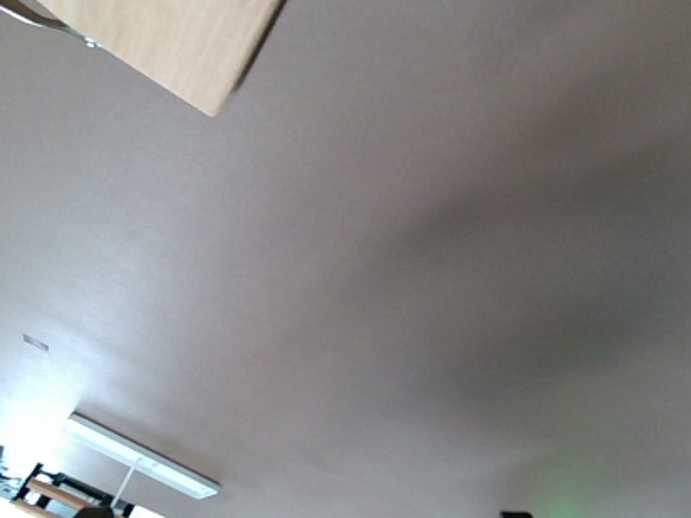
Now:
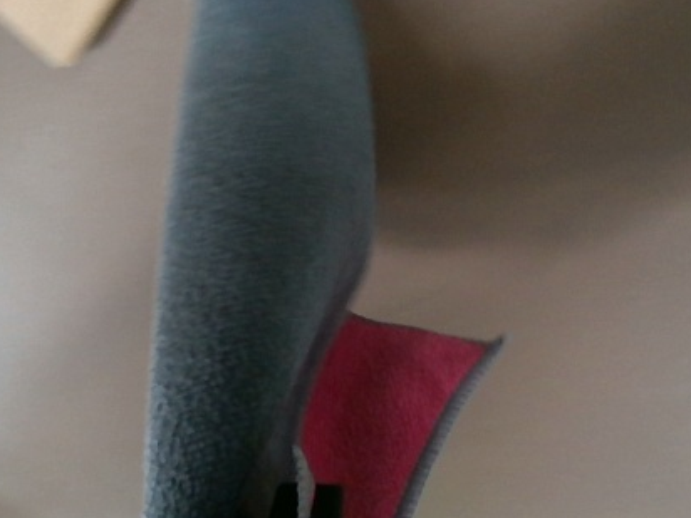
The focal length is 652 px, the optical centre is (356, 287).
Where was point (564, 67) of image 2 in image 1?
[675, 61]
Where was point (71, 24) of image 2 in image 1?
[216, 82]
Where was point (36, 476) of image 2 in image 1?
[225, 435]
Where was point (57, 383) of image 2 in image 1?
[235, 360]
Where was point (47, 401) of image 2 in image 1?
[229, 375]
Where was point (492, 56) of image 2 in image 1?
[600, 59]
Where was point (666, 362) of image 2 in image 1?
out of view
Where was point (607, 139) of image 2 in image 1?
out of view
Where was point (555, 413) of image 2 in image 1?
out of view
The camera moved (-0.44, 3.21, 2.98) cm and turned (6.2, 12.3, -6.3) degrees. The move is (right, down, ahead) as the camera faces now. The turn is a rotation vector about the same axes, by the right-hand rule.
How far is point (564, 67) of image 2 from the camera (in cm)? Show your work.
In image 1: (675, 61)
Lens distortion: small
Without the rotation = (675, 61) rotated by (-6.2, -12.3, 6.3) degrees = (526, 177)
Disparity in y = 177 − 67 = 110 px
Pixels from centre = 177 − 287 = -110 px
Depth = (focal length × move down − pixels from centre × move ahead) ÷ disparity = (652 × 3.21 − (-110) × 2.98) ÷ 110 = (2092.92 − (-327.8)) ÷ 110 = 2420.72 ÷ 110 = 22.0 cm
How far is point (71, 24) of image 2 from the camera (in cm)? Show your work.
In image 1: (216, 82)
Lens distortion: small
Without the rotation = (216, 82) rotated by (-6.2, -12.3, 6.3) degrees = (88, 124)
Disparity in y = 124 − 24 = 100 px
Pixels from centre = 124 − 287 = -163 px
Depth = (focal length × move down − pixels from centre × move ahead) ÷ disparity = (652 × 3.21 − (-163) × 2.98) ÷ 100 = (2092.92 − (-485.74)) ÷ 100 = 2578.66 ÷ 100 = 25.8 cm
